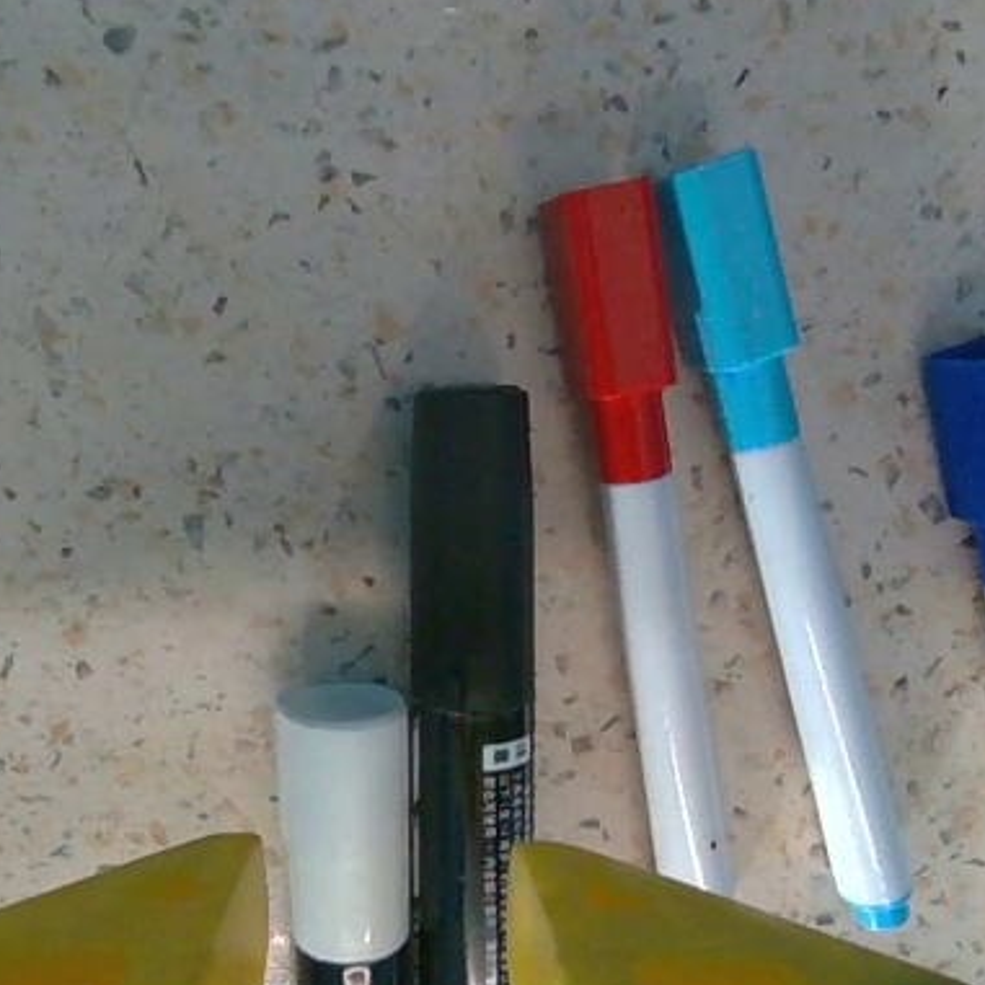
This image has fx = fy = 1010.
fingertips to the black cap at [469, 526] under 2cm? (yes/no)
no
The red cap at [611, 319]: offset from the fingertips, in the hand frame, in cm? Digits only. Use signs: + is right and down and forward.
2.5, -4.1, 4.7
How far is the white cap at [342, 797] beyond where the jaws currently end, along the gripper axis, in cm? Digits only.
2.4
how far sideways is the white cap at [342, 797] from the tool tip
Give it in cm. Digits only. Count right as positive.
-0.5
